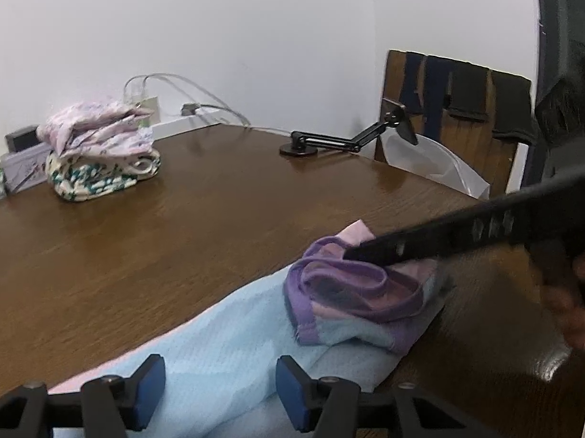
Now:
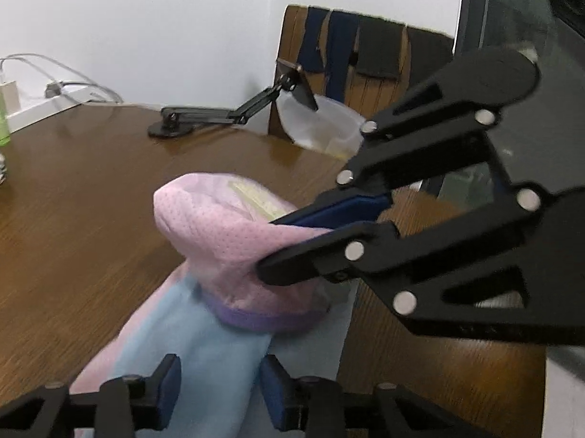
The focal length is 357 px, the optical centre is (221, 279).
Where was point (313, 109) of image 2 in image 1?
[414, 144]
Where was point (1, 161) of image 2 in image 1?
[157, 156]
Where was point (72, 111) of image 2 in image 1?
[206, 130]
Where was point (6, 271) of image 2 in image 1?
[173, 231]
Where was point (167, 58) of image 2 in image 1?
[285, 94]
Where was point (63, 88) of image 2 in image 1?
[198, 109]
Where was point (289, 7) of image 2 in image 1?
[390, 52]
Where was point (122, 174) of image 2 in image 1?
[264, 178]
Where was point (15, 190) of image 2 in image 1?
[170, 181]
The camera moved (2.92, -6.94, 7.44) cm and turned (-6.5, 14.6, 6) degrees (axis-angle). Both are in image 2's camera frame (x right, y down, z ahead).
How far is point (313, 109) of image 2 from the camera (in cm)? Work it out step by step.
In image 1: (414, 144)
Lens distortion: too large to triangulate
Estimated depth: about 47.2 cm
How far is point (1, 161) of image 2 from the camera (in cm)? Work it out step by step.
In image 1: (157, 156)
Lens distortion: too large to triangulate
Estimated depth: about 33.1 cm
